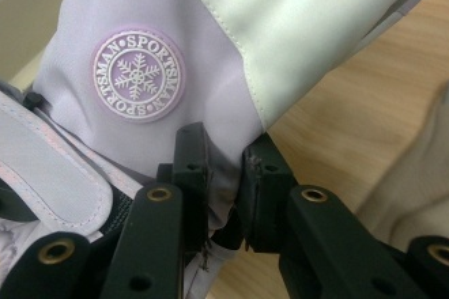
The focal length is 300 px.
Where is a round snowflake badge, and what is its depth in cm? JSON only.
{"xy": [136, 71], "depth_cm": 9.0}
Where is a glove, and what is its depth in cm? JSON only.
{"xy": [181, 49], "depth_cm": 8.9}
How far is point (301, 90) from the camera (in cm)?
8.8
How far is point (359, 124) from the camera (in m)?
0.218
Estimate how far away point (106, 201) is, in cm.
10.3
